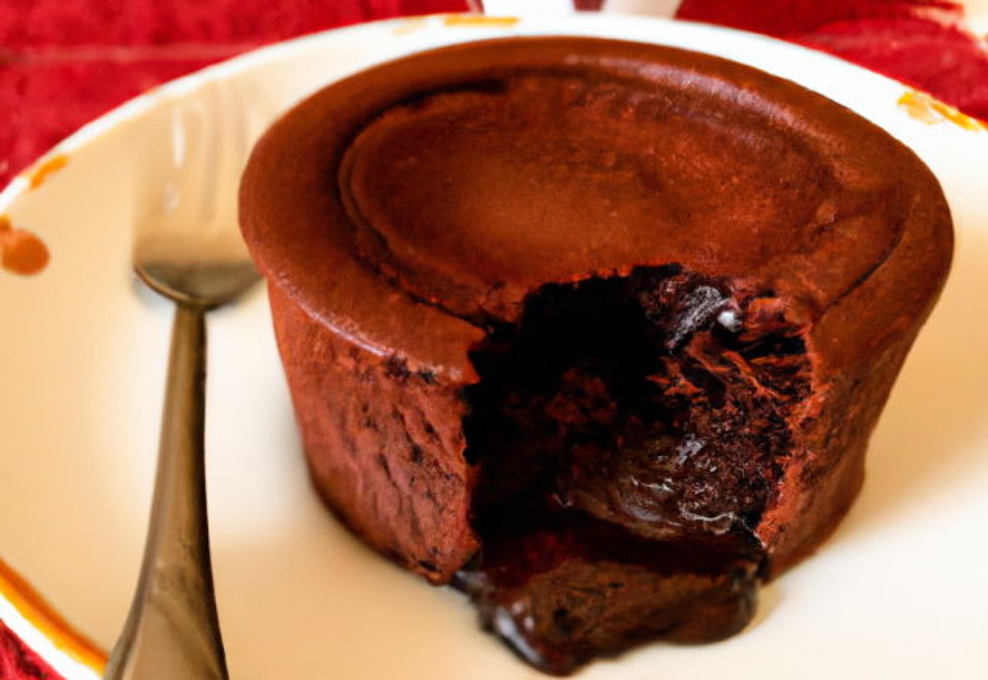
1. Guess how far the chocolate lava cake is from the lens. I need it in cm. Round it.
13
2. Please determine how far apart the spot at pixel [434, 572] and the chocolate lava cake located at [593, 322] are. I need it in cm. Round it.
3
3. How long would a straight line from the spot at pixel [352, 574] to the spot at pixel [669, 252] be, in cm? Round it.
5
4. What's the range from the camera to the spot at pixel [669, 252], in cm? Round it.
12
